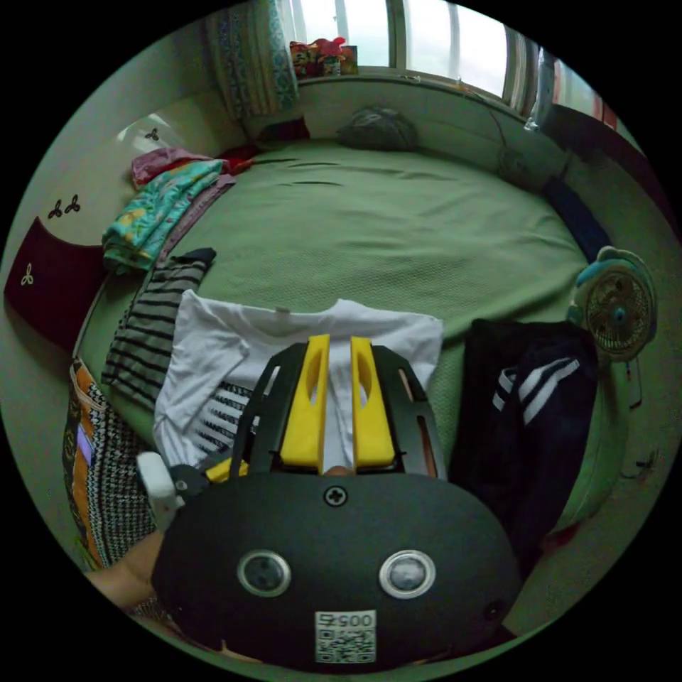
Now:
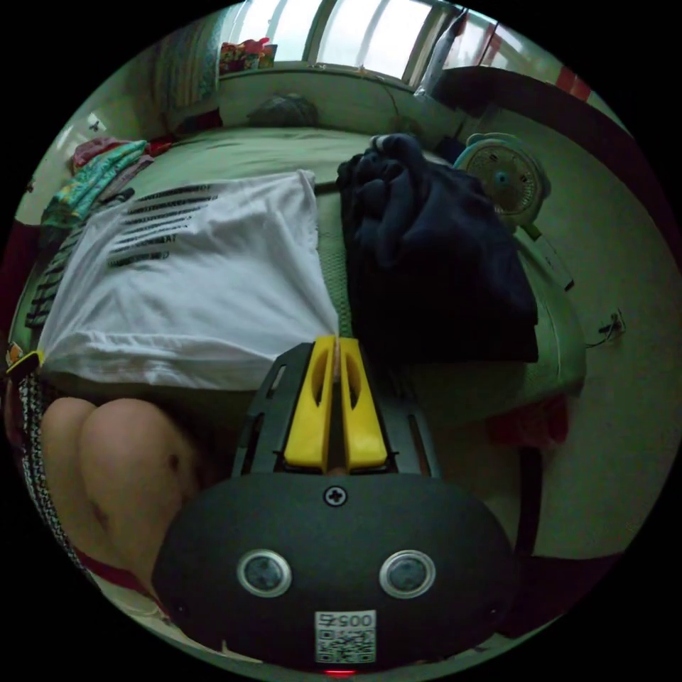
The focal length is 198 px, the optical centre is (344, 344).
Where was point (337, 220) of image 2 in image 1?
[454, 406]
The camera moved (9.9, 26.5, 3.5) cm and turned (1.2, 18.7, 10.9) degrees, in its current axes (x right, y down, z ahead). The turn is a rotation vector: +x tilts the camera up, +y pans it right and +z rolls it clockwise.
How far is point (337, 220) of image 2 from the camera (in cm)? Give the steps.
In image 1: (454, 406)
Lens distortion: too large to triangulate
Estimated depth ≈ 27.1 cm
